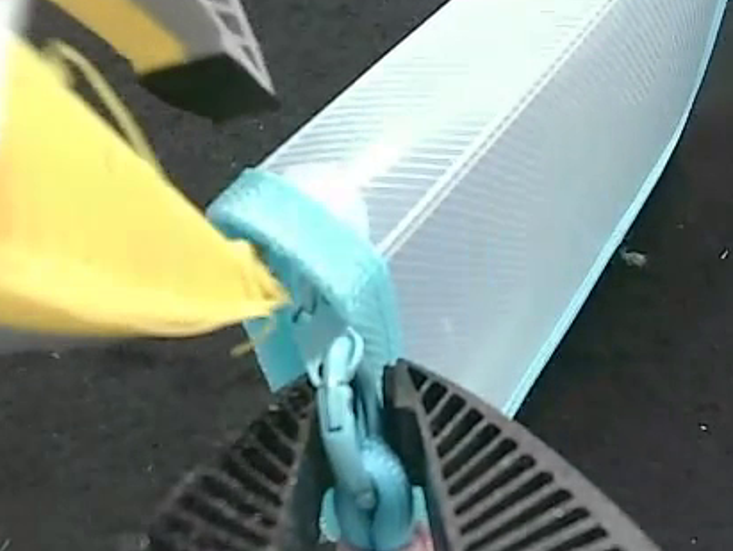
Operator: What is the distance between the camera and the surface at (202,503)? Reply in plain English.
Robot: Its depth is about 9.8 centimeters.
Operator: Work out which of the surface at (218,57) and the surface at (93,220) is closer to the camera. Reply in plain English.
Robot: The surface at (93,220) is nearer.
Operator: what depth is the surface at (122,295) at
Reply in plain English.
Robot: I'd estimate 8.5 centimeters.
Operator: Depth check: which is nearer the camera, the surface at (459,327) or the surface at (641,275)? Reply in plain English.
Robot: Going with the surface at (459,327).
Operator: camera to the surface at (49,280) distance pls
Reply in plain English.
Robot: Somewhere near 7.4 centimeters.
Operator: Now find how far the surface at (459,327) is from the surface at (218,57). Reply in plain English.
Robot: 7.4 centimeters
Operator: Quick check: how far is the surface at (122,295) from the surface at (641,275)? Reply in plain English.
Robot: Straight line: 22.0 centimeters.
